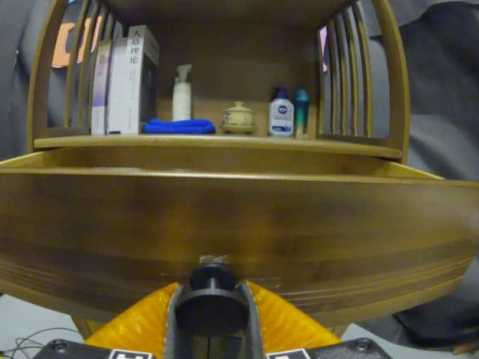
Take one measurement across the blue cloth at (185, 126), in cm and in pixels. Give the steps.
Physical size ≈ 14.1 cm
Endpoints: (144, 126), (214, 126)
Apparent size = 214 − 144 = 70 px
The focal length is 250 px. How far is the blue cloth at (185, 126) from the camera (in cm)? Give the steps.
Depth = focal length × physical size / apparent size = 250 × 14.1 / 70 = 50.4 cm
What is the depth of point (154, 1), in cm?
42.3
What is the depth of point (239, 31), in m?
0.56
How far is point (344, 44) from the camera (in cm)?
41.8
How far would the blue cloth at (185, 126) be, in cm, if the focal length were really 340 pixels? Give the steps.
Depth = focal length × physical size / apparent size = 340 × 14.1 / 70 = 68.5 cm
